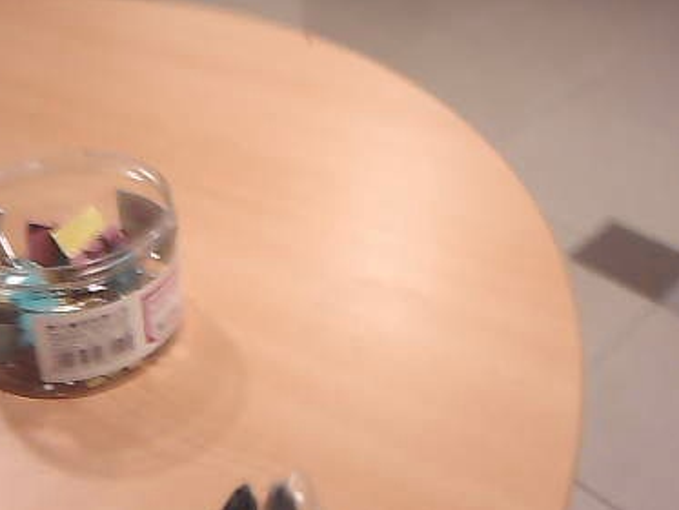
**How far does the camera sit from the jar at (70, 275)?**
0.34 m

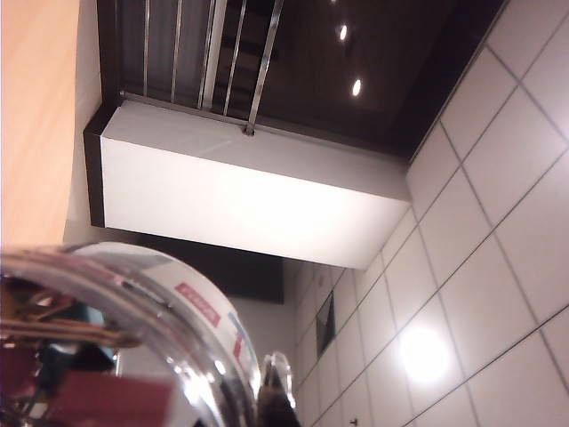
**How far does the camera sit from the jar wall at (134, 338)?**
0.09 m

